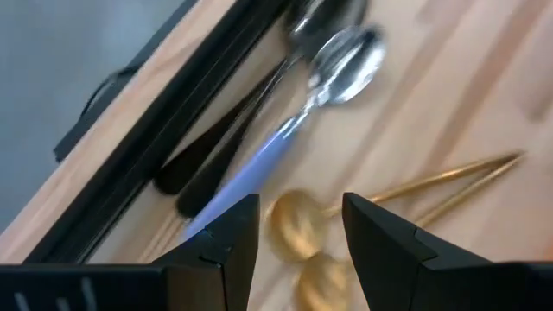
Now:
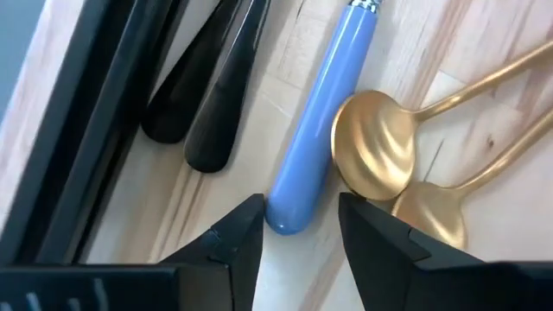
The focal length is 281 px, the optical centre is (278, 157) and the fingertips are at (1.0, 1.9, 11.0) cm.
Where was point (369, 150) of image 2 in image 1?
[291, 229]
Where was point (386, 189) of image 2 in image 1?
[299, 254]
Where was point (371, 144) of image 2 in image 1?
[294, 225]
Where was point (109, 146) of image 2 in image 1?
[132, 190]
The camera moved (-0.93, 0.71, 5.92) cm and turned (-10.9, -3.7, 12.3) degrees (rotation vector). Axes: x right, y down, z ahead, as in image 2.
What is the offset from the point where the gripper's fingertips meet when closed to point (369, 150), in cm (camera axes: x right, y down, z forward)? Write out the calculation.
Match in image 1: (291, 229)
Lens distortion: small
Without the rotation = (291, 229) rotated by (10.9, 3.7, -12.3) degrees = (318, 169)
Disparity in x = 318 - 369 = -51 px
Pixels from centre = 318 - 278 = 40 px
Depth = (focal length * move right - pixels from centre * move ahead) / disparity = (281 * (-0.93) - 40 * 5.92) / (-51) = (-261.33 - 236.8) / (-51) = -498.13 / (-51) = 9.8 cm
Right of the camera = (x - centre x) * depth / focal length = (369 - 278) * 9.8 / 281 = 3.2 cm
Down from the camera = (y - centre y) * depth / focal length = (150 - 157) * 9.8 / 281 = -0.2 cm
Offset = (right, down, depth) - fingertips = (3.2, -0.2, 9.8) - (1.0, 1.9, 11.0) = (2.2, -2.1, -1.2) cm
Between the fingers? no
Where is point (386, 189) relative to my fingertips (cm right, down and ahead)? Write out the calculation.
Match in image 1: (299, 254)
Lens distortion: small
Without the rotation = (299, 254) rotated by (10.9, 3.7, -12.3) degrees = (330, 190)
Disparity in x = 330 - 386 = -56 px
Pixels from centre = 330 - 278 = 52 px
Depth = (focal length * move right - pixels from centre * move ahead) / disparity = (281 * (-0.93) - 52 * 5.92) / (-56) = (-261.33 - 307.84) / (-56) = -569.17 / (-56) = 10.2 cm
Right of the camera = (x - centre x) * depth / focal length = (386 - 278) * 10.2 / 281 = 3.9 cm
Down from the camera = (y - centre y) * depth / focal length = (189 - 157) * 10.2 / 281 = 1.2 cm
Offset = (right, down, depth) - fingertips = (3.9, 1.2, 10.2) - (1.0, 1.9, 11.0) = (2.9, -0.7, -0.8) cm
Between the fingers? maybe
